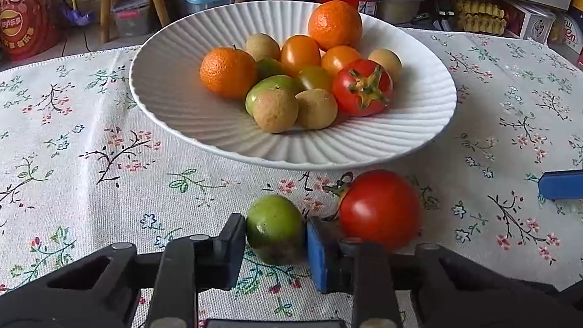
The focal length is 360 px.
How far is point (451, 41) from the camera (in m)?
0.366
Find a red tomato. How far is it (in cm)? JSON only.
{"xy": [381, 209], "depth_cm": 14.7}
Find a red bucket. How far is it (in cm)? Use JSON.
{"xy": [22, 15], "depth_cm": 91.1}
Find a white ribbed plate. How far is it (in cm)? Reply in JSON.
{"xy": [424, 111], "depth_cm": 19.7}
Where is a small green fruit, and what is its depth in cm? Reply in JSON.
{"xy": [274, 228], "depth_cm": 14.2}
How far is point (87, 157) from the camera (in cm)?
20.1
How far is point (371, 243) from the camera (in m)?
0.101
